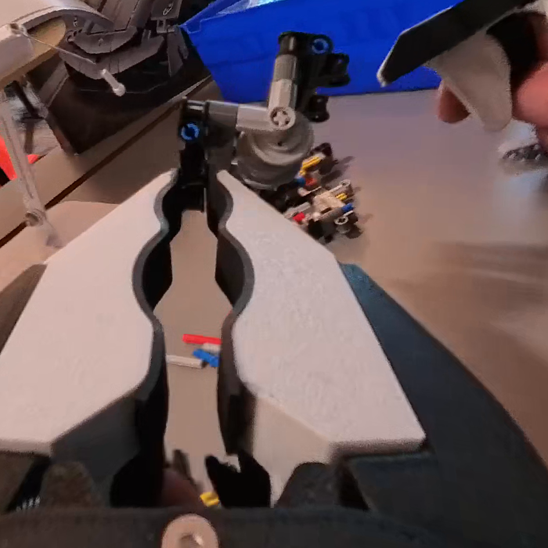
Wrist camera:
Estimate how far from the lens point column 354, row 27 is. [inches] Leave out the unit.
15.3

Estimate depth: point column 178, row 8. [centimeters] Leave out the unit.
58.2

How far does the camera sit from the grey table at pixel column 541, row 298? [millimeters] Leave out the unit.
234

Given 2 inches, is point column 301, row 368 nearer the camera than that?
Nope

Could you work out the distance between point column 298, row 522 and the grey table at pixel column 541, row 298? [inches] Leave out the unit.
8.4

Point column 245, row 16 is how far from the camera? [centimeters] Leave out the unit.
42.6

